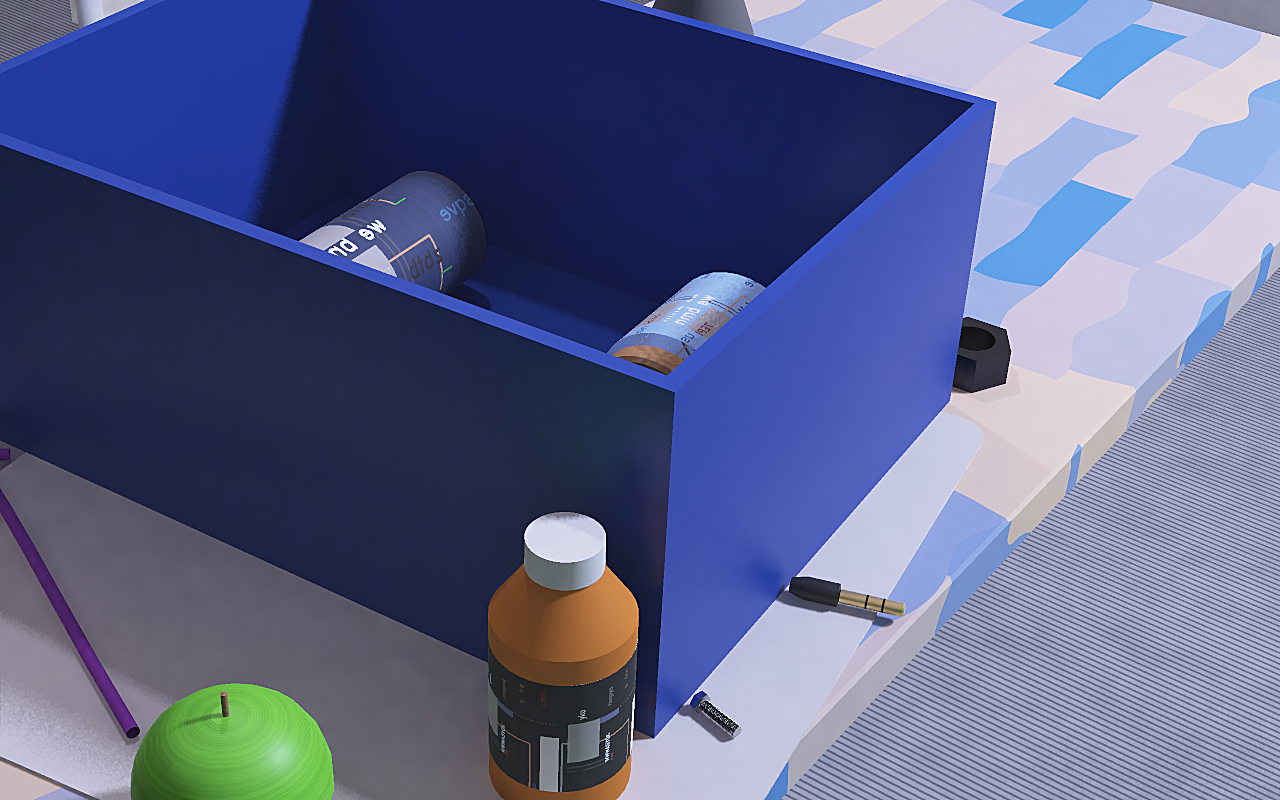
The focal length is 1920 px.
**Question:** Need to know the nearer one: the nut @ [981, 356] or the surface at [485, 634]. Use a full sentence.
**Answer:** The nearer to the camera, of the nut @ [981, 356] and the surface at [485, 634], is the surface at [485, 634].

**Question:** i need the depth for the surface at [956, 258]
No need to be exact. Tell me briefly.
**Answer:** The surface at [956, 258] is at a depth of 931 mm.

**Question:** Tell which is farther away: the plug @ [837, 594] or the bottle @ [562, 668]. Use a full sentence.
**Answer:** Comparing how far the plug @ [837, 594] and the bottle @ [562, 668] are from the camera, the farther is the plug.

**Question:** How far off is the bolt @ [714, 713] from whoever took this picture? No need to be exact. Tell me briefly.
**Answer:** The depth of the bolt @ [714, 713] is 791 mm.

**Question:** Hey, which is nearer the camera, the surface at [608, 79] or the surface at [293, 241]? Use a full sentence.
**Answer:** Looking at the surface at [608, 79] and the surface at [293, 241], what sits nearer the lens is the surface at [293, 241].

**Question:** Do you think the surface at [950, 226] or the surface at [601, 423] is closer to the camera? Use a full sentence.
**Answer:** Looking at the surface at [950, 226] and the surface at [601, 423], what sits nearer the lens is the surface at [601, 423].

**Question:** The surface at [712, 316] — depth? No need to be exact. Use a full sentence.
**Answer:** The distance from the camera to the surface at [712, 316] comes out to 909 mm.

